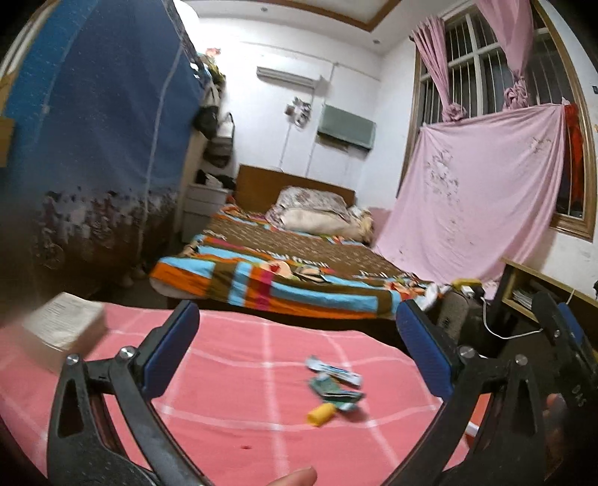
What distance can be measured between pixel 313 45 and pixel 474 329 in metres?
3.42

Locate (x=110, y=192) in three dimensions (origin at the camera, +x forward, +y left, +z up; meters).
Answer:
(0.730, 0.785, 0.196)

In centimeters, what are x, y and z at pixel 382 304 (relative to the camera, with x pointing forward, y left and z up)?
(78.3, -32.1, -24.4)

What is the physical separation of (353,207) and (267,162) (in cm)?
112.6

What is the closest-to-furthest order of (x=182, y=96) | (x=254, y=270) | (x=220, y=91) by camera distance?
(x=254, y=270) < (x=182, y=96) < (x=220, y=91)

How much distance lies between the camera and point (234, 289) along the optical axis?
662 millimetres

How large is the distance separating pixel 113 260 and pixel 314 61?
10.075 feet

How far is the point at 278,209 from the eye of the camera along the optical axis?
2.24 m

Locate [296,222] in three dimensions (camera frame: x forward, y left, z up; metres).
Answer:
(2.070, -0.015, 0.138)

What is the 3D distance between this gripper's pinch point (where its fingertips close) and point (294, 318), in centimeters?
62.3

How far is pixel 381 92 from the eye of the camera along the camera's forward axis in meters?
2.47

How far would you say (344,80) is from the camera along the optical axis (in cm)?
247.2

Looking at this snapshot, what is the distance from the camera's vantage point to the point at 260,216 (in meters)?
2.38

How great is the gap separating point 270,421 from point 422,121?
2352 mm

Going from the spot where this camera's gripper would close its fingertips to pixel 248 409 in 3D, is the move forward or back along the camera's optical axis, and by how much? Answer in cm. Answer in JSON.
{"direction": "forward", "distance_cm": 4.7}

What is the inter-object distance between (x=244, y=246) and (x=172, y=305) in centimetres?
58.9

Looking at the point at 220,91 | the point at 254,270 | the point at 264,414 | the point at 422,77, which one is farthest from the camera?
the point at 220,91

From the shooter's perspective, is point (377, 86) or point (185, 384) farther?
point (377, 86)

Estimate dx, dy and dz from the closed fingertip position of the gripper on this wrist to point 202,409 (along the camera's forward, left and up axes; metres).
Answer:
(0.029, 0.088, -0.128)

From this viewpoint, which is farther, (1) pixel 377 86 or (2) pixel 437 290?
(1) pixel 377 86

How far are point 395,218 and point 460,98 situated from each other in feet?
3.95

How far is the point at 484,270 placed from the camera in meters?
0.92

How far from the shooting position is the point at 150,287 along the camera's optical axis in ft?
3.86

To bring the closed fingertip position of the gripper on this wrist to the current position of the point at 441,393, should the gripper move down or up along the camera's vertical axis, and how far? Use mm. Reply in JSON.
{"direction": "down", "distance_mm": 20}

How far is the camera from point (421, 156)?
1.66 m

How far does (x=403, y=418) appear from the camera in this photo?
0.18m

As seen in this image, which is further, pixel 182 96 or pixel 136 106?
pixel 182 96
